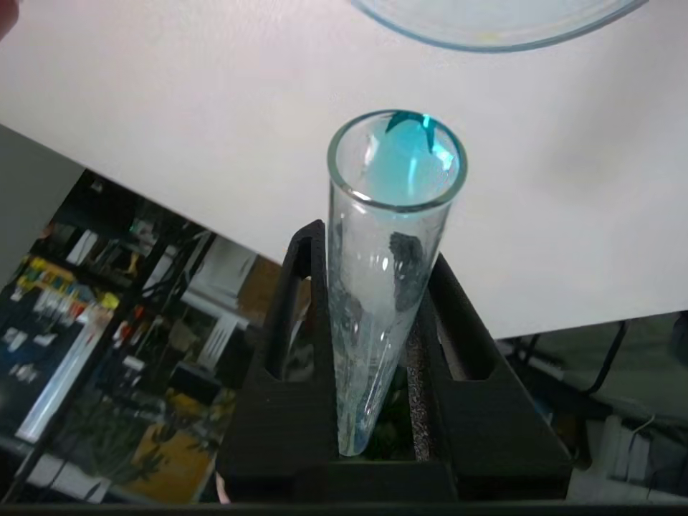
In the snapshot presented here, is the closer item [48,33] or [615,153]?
[615,153]

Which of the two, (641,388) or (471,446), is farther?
(641,388)

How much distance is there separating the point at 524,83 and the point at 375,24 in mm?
58

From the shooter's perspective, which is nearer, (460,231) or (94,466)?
(460,231)

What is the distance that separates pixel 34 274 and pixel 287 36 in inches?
92.89

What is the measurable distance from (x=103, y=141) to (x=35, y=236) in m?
0.553

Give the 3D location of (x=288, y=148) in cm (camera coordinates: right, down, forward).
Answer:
(-3.3, -6.5, 27.3)

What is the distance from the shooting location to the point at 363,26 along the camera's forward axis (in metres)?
0.173

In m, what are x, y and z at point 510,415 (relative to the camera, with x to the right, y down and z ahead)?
(0.027, 0.025, 0.075)

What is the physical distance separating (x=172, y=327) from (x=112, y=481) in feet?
3.601

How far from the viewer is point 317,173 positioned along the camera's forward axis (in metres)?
0.284

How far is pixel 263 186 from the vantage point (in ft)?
1.095

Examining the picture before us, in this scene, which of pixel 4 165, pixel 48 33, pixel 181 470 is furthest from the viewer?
pixel 181 470

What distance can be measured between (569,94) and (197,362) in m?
2.931

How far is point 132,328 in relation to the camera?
2.205 metres

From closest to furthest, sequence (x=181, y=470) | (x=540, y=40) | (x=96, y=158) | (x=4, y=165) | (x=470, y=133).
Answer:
(x=540, y=40) → (x=470, y=133) → (x=96, y=158) → (x=4, y=165) → (x=181, y=470)

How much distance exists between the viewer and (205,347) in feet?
9.422

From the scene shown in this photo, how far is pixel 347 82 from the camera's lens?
20.3 cm

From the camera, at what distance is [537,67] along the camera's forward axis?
0.158 meters

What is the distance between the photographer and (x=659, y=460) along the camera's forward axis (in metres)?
2.658

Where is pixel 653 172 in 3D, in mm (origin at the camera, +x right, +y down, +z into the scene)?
(116, -32, 177)

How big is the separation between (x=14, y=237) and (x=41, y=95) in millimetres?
497

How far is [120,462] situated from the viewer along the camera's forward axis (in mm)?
2937
